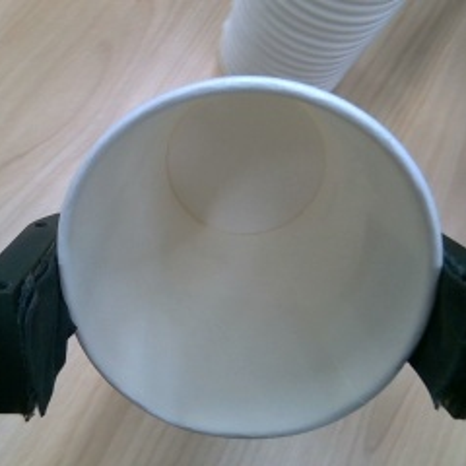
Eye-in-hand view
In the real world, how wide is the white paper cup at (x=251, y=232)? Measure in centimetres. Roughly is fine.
roughly 7 centimetres
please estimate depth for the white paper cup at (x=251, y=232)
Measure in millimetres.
Depth: 153 millimetres.
